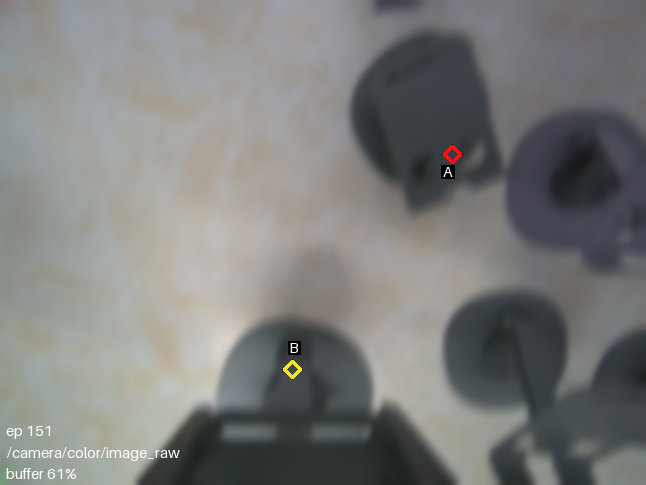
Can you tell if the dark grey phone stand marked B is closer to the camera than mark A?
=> Yes
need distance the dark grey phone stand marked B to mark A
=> Roughly 14.7 cm
